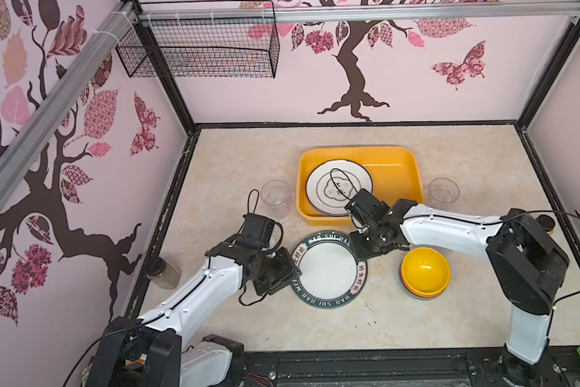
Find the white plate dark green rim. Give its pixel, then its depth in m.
(333, 276), 0.885 m
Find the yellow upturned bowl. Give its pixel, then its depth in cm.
(425, 273), 87.0 cm
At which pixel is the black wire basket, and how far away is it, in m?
(229, 48), 0.813 m
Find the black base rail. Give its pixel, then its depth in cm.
(458, 374), 76.5 cm
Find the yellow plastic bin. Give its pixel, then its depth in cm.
(395, 171), 109.8 cm
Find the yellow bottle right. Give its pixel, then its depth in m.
(544, 219), 0.879 m
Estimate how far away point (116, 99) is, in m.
0.89
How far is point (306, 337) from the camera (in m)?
0.81
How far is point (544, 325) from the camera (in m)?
0.57
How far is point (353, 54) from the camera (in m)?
1.08
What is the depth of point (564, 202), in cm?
107.6
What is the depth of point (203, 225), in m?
1.00
